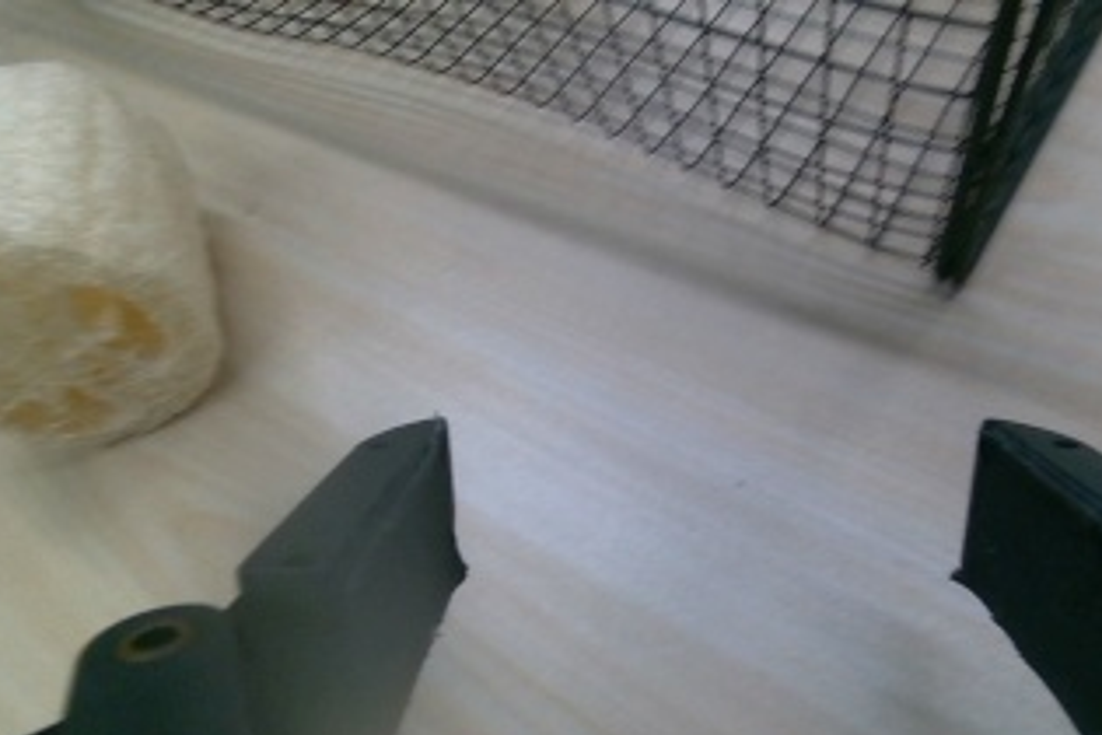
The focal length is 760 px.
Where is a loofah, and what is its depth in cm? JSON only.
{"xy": [50, 264], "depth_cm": 14.5}
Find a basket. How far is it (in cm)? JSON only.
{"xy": [813, 106], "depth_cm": 20.2}
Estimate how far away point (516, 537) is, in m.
0.158
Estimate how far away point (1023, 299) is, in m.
0.164
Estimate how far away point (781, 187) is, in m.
0.191
